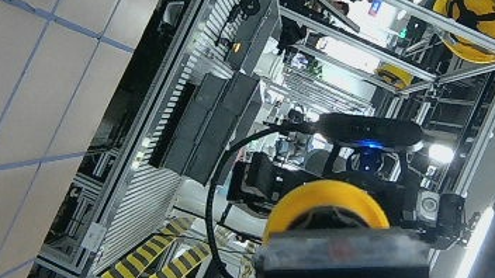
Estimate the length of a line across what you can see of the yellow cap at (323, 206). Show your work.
Actual size ≈ 3.2 cm
Edge pixels: (270, 213), (376, 201)
Size in the image = √((376 − 270)² + (213 − 201)²) = 107 px
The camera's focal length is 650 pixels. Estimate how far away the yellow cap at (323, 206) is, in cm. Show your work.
Depth = focal length × actual size ÷ size in the image = 650 × 3.2 ÷ 107 = 19.4 cm
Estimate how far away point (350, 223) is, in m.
0.178
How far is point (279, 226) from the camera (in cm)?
18.9
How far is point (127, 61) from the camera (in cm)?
136.1
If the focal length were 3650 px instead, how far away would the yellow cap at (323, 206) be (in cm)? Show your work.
Depth = focal length × actual size ÷ size in the image = 3650 × 3.2 ÷ 107 = 109.2 cm
